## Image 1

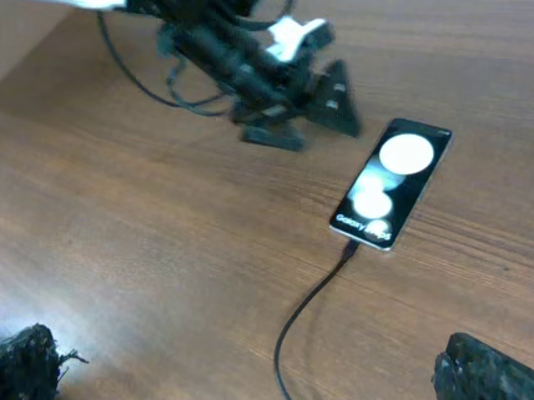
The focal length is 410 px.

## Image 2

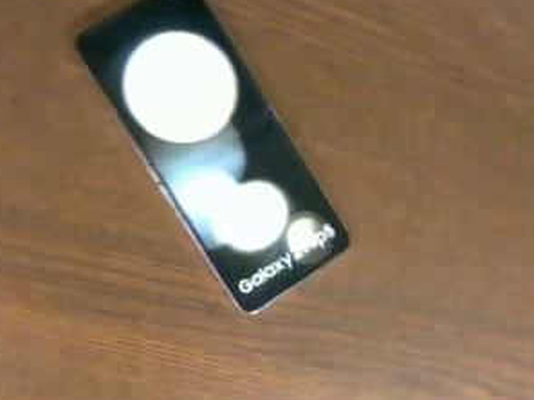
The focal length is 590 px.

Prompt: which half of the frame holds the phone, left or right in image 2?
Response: left

